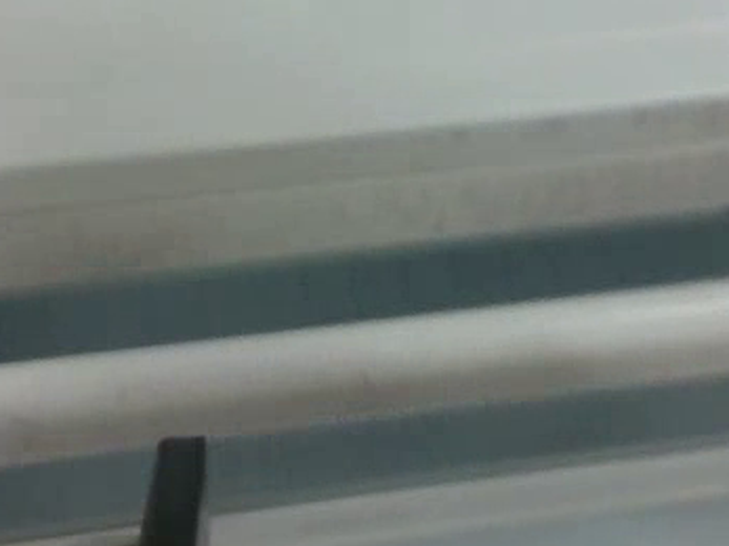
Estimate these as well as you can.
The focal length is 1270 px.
<question>Is the handle at (297, 376) less than 70 centimeters from the camera?</question>
<answer>Yes</answer>
<question>depth of point (70, 263)
Measure in centimetres.</question>
<answer>31.0 centimeters</answer>
<question>how far apart the handle at (297, 376) and point (690, 32)
Measure in centimetres.</question>
<answer>13.3 centimeters</answer>
<question>Between point (324, 181) and point (43, 532), which is nearer the lens?</question>
<answer>Point (324, 181)</answer>
<question>i need the depth for point (122, 435)
Measure in centimetres.</question>
<answer>28.1 centimeters</answer>
<question>Kindly provide the distance between point (324, 181) and point (122, 435). Measure in centimetres.</question>
<answer>7.7 centimeters</answer>
<question>Need depth of point (690, 32) from the camera. Measure in centimetres.</question>
<answer>32.2 centimeters</answer>
<question>Along the viewing direction, how far away is point (106, 32)? Measure in centimetres.</question>
<answer>30.2 centimeters</answer>
